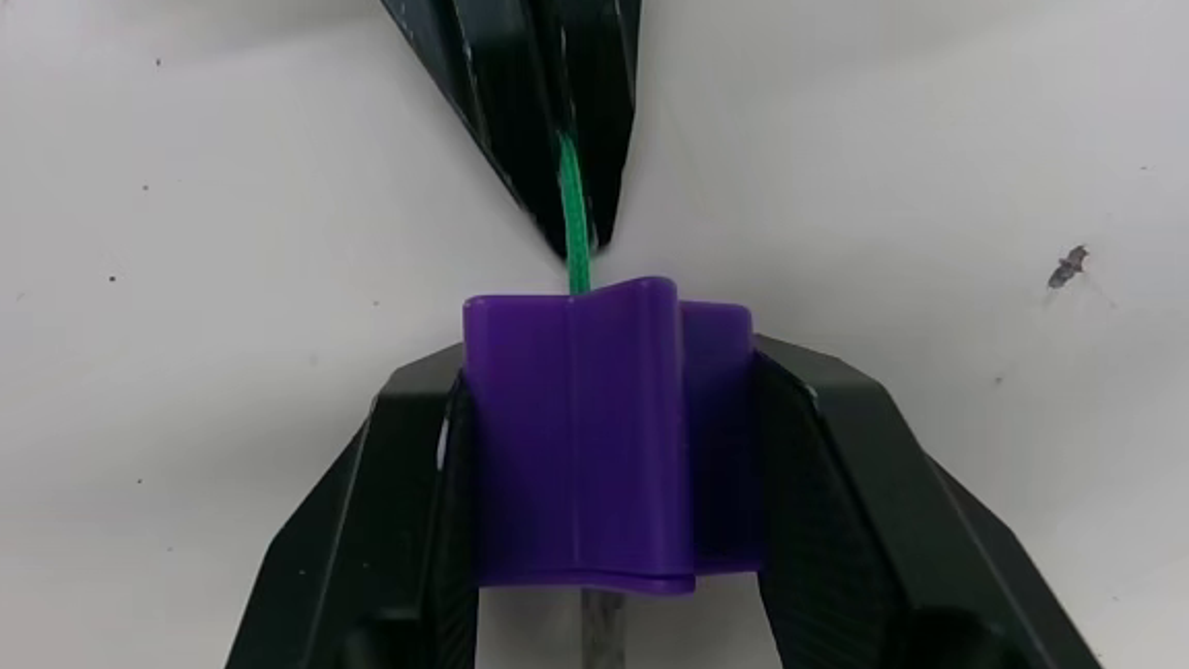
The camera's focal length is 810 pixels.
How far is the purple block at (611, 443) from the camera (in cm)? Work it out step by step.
Actual size ≈ 2.9 cm
Endpoints: (605, 289), (617, 586)
Size in the image = √((617 - 605)² + (586 - 289)²) = 297 px
Depth = focal length × actual size / size in the image = 810 × 2.9 / 297 = 7.9 cm
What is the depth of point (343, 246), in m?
0.106
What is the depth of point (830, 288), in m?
0.105
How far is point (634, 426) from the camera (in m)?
0.077
